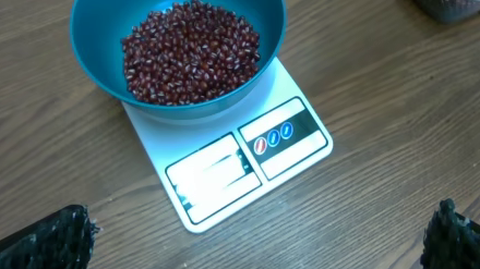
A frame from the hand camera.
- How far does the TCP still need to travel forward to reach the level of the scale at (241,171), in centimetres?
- 18.2 centimetres from the fingertips.
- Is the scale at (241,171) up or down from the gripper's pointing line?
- You'd move down.
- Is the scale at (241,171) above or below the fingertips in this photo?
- In the photo, the scale at (241,171) is above the fingertips.
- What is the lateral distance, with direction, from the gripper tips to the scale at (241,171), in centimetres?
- My estimate is 2.1 centimetres to the left.
